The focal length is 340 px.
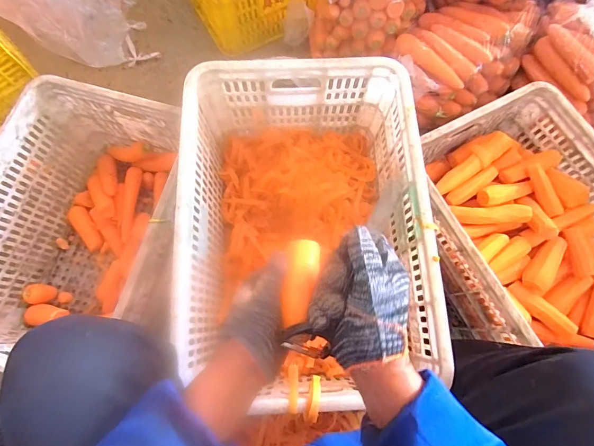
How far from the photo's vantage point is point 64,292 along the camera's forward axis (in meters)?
0.834

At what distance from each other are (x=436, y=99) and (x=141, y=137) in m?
0.736

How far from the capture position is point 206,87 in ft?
2.277

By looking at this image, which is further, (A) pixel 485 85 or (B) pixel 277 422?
(A) pixel 485 85

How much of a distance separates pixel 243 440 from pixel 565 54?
3.618 ft

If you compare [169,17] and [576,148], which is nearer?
[576,148]

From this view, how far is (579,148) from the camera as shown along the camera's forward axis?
28.63 inches

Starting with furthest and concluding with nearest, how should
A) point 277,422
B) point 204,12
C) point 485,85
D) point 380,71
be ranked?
point 204,12
point 485,85
point 277,422
point 380,71

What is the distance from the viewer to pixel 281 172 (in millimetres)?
838

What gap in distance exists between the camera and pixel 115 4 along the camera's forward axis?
1.112 meters

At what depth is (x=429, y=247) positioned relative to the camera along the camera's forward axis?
57.3cm

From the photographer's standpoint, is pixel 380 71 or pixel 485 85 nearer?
pixel 380 71

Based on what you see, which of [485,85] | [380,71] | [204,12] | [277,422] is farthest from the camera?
[204,12]

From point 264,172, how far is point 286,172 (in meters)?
0.055

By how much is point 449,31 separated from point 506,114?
0.843 feet

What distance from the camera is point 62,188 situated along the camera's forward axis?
32.67 inches

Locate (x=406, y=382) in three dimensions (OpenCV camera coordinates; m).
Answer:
(0.094, 0.137, 0.295)

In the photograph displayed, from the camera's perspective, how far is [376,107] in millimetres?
802

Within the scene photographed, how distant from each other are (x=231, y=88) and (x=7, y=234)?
1.846 feet

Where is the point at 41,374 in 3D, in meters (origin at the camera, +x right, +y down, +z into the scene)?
(-0.264, 0.156, 0.355)

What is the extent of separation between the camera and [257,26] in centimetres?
100.7

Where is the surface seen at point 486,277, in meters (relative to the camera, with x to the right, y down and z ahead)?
(0.333, 0.095, 0.604)

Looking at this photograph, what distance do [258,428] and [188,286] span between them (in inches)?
15.39
